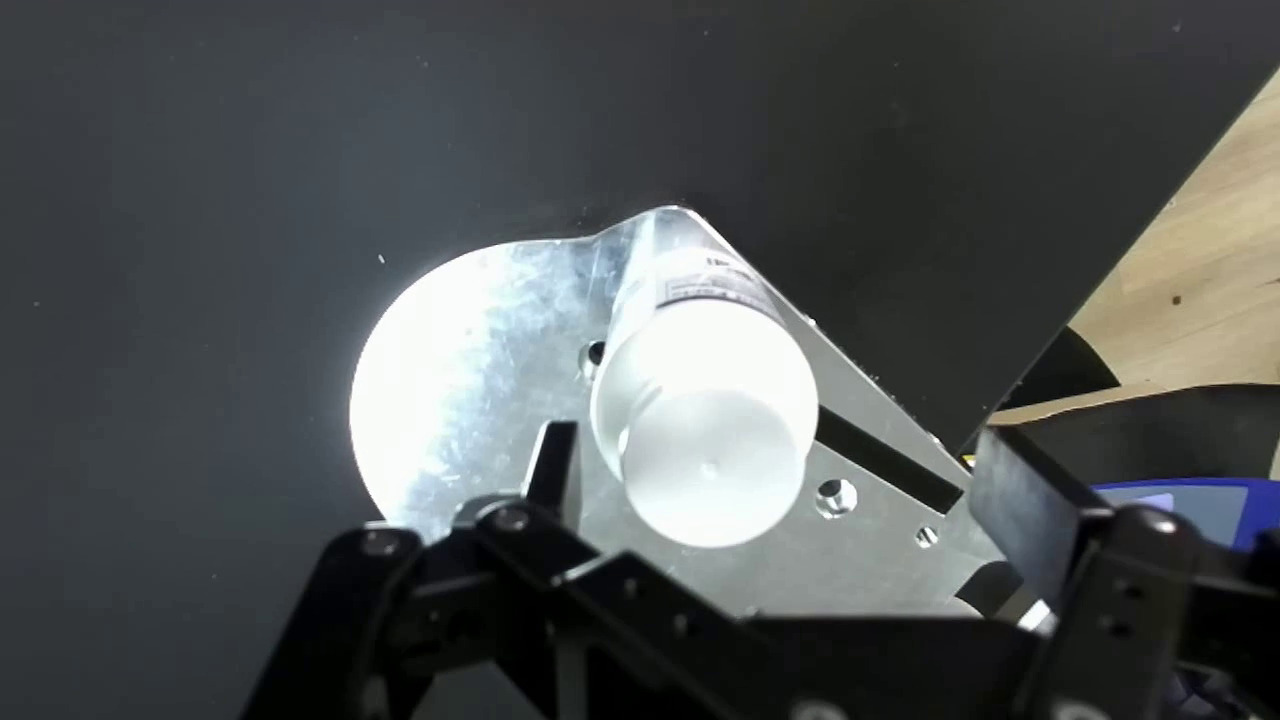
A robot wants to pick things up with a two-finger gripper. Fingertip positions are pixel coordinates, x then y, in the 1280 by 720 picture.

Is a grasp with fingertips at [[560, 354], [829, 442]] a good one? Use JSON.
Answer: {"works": true}

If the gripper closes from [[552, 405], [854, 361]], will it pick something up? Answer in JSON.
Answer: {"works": true}

